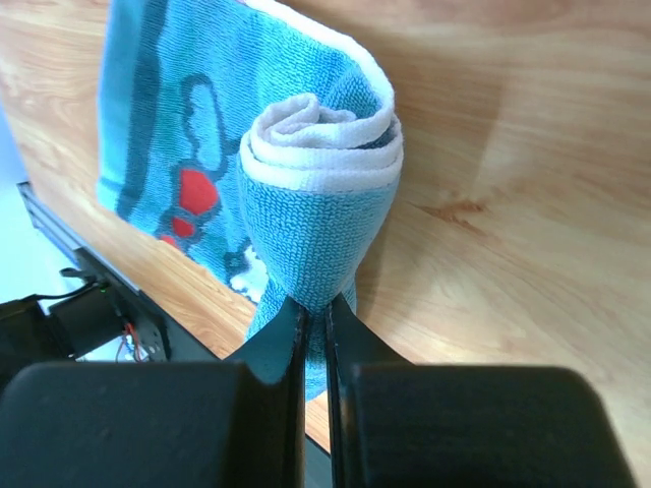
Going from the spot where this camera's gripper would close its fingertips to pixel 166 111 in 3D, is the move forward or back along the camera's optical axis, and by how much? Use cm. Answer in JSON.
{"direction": "forward", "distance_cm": 4.9}

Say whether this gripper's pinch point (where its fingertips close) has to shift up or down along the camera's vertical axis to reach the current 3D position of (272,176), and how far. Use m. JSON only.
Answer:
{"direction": "up", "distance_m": 0.037}

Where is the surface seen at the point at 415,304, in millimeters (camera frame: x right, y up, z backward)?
(39, -26, -162)

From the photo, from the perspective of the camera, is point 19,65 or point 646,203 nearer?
point 646,203

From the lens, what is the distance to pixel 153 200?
0.737ft

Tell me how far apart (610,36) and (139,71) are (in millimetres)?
194

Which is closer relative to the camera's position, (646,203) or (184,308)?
(646,203)

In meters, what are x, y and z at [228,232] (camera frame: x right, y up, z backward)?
(-0.048, 0.005, -0.203)

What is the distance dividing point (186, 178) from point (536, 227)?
0.17m

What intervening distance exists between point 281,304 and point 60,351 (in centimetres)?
35.8

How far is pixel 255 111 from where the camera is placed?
164mm

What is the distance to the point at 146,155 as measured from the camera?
0.22 m

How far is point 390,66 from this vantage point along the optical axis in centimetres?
13.0

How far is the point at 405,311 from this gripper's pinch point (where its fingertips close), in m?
0.04

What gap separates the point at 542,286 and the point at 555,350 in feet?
0.08

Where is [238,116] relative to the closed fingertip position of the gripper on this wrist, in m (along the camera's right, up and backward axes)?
(-0.035, 0.075, -0.022)

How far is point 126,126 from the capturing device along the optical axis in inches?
8.48

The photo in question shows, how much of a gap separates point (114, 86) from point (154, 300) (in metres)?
0.24

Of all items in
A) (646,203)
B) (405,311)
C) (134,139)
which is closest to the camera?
(646,203)

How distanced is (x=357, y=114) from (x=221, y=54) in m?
0.08

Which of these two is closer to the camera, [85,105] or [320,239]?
[320,239]

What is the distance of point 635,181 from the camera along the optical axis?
0.10 meters

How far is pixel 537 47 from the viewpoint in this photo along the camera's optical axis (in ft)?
0.33

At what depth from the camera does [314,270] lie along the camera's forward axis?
0.11 meters

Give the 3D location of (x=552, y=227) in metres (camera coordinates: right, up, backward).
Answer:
(0.068, 0.004, -0.115)

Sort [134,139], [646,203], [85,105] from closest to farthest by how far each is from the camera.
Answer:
1. [646,203]
2. [134,139]
3. [85,105]

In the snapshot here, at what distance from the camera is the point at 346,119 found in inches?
4.62
